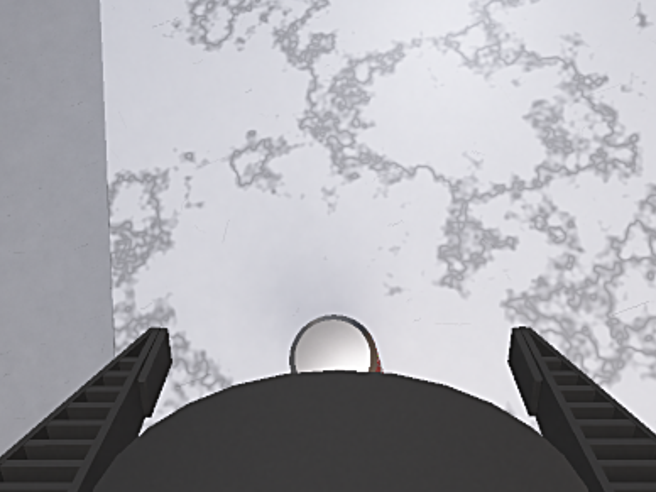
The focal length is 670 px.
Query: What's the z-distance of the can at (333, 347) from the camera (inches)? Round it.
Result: 16 in
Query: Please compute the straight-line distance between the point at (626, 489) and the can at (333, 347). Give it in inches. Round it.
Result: 11 in
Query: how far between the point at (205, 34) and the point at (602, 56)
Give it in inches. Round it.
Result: 14 in
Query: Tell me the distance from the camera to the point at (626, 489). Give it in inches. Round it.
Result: 5 in
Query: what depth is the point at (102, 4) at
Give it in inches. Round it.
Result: 26 in
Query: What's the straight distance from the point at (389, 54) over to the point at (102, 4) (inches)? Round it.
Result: 11 in
